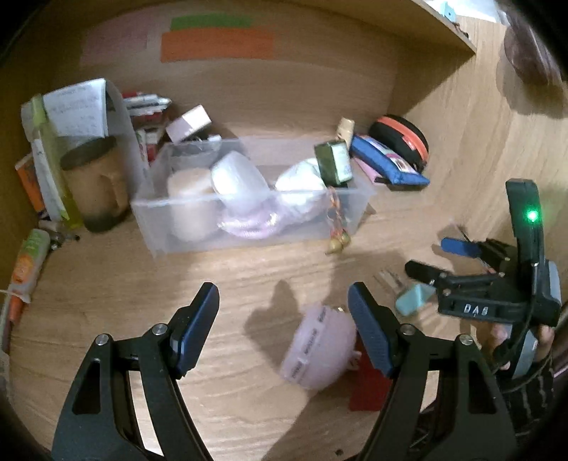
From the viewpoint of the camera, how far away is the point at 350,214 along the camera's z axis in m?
0.240

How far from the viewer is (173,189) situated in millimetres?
189

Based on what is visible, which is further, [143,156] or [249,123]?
[249,123]

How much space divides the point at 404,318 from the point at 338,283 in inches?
3.18

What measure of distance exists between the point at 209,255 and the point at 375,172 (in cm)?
34.0

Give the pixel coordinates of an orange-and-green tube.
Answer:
(27,264)

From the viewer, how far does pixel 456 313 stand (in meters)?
0.113

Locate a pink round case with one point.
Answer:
[318,349]

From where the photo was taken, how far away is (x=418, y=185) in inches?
16.00

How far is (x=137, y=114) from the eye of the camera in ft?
0.684

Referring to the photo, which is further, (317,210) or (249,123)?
(249,123)

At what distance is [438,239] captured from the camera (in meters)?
0.290

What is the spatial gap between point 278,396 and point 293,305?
3.33 inches

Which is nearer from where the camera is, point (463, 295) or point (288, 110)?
point (463, 295)

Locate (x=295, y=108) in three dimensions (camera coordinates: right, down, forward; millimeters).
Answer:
(25, -245, 390)

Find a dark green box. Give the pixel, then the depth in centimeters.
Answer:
(336, 161), 23.4 centimeters

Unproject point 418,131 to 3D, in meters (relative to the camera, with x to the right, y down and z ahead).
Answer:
(0.269, -0.196, 0.341)

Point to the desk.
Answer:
(231, 270)

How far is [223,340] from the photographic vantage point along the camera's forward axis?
0.156 metres

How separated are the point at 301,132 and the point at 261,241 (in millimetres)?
298

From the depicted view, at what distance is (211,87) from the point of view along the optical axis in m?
0.312
